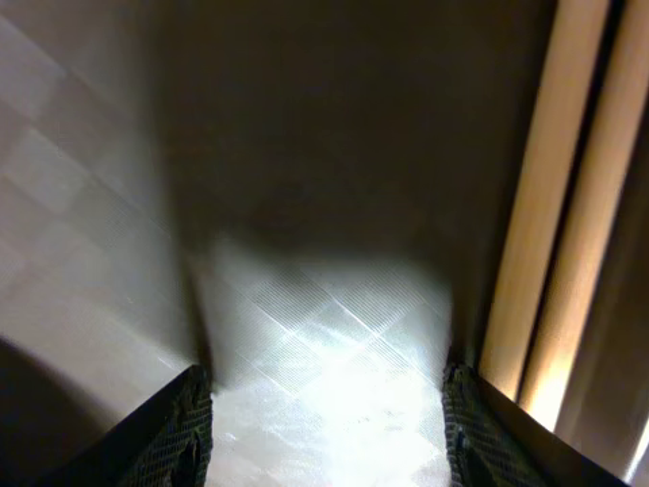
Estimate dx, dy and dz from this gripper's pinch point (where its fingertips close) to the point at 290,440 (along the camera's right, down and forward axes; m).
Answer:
(-0.007, 0.014, 0.014)

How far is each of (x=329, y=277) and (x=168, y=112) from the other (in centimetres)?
4.3

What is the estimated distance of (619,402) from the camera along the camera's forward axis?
97mm

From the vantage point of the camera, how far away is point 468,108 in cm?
7.4

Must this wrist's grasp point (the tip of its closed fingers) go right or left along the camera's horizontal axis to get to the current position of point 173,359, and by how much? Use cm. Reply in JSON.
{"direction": "left", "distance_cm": 3.3}

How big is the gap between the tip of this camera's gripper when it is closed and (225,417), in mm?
26

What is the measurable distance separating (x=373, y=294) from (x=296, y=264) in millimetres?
17

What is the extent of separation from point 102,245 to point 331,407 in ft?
0.205

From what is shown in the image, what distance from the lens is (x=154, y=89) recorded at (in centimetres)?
7.4

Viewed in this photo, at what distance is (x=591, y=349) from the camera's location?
9.2 centimetres

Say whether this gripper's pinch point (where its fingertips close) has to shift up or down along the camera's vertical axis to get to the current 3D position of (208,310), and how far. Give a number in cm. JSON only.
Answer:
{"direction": "up", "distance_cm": 2.0}

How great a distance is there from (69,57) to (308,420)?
90 mm

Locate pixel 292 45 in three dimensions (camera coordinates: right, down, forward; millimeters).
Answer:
(-5, -32, 71)

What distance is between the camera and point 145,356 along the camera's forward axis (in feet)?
0.325

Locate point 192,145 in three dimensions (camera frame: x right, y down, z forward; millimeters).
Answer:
(-24, -18, 78)

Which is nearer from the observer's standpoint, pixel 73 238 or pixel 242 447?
pixel 73 238

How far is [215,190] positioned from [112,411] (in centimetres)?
6.5

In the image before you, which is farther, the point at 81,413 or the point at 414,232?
the point at 81,413

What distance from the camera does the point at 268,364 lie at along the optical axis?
99 mm

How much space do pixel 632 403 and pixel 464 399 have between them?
0.044m

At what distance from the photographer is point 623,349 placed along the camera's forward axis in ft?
0.299

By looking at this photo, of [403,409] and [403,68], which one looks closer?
[403,68]

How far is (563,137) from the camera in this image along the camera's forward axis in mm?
72

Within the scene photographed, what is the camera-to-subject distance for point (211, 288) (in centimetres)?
9.1

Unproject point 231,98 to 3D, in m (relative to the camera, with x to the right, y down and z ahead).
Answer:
(-0.016, -0.025, 0.075)
